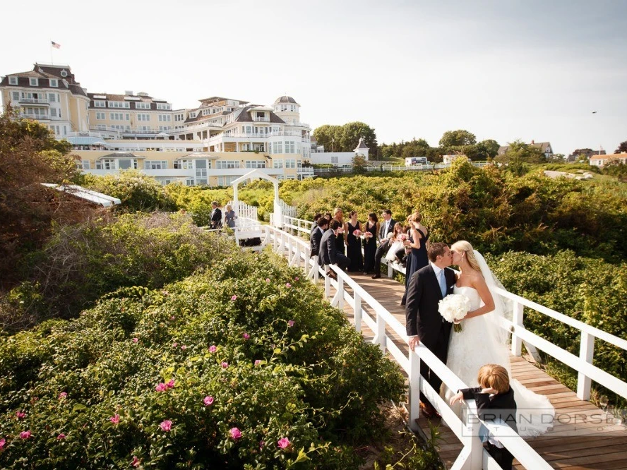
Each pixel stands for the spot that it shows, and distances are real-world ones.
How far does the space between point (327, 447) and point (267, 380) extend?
679mm

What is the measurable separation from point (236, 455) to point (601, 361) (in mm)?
4994

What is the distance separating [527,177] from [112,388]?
1282 cm

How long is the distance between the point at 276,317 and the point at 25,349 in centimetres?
306

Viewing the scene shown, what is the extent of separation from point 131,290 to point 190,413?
4969 mm

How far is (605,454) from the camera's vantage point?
3.78 metres

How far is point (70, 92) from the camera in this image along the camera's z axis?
231ft

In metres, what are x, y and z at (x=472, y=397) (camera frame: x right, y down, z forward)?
(1.29, 1.32, 3.40)

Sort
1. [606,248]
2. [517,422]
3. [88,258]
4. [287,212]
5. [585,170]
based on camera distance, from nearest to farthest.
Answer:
[517,422], [88,258], [606,248], [287,212], [585,170]

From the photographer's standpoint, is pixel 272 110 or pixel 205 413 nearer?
pixel 205 413

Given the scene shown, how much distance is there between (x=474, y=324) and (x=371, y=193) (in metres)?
24.1

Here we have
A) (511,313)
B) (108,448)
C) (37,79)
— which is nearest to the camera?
(108,448)

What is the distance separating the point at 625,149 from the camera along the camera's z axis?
7907 cm

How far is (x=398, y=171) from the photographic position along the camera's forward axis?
55.9 m

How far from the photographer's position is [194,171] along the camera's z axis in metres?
55.4

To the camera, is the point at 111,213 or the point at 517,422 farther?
the point at 111,213

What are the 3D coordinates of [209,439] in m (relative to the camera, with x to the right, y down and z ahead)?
(-0.79, 1.55, 3.17)

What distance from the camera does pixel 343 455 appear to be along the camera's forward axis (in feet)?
10.2

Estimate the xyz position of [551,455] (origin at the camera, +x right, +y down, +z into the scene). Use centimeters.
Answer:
(214, 198, 378)

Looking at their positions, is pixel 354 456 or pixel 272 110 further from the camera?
pixel 272 110

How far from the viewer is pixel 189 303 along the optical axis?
5922 mm

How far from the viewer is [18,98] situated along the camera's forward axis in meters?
65.9

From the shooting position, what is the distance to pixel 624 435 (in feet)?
13.4
